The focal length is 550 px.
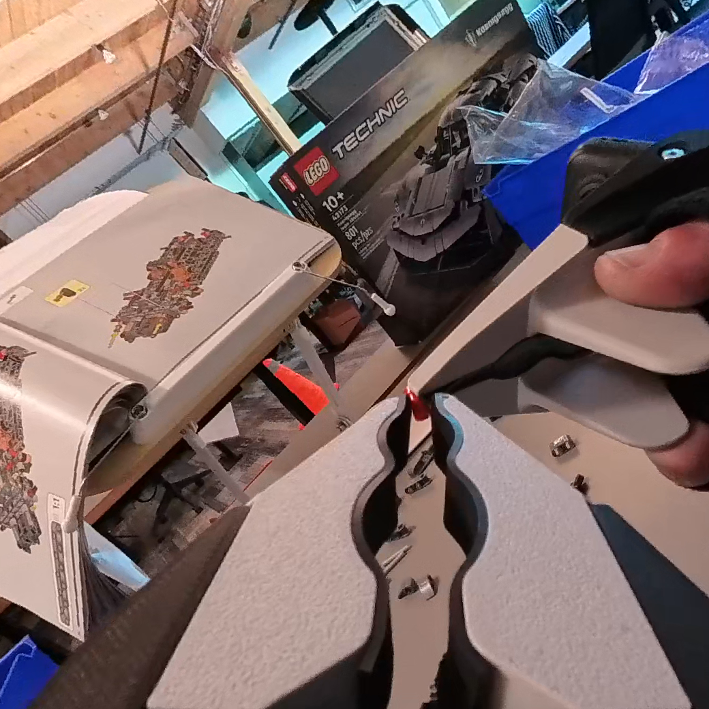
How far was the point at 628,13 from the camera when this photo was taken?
228.6 centimetres

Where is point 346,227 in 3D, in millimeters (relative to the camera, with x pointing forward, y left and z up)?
(705, 1, 143)

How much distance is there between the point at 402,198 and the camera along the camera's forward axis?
72.6 cm

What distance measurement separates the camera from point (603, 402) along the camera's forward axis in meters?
0.157

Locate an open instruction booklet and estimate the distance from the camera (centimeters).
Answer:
(88, 313), 50.7 centimeters

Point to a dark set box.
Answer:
[393,198]

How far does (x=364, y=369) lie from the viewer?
0.825 meters

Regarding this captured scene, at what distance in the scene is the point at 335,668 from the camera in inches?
2.46

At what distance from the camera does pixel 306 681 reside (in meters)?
0.061

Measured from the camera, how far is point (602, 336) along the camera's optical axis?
13.9cm

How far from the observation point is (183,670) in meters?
0.065

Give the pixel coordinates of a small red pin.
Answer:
(415, 403)
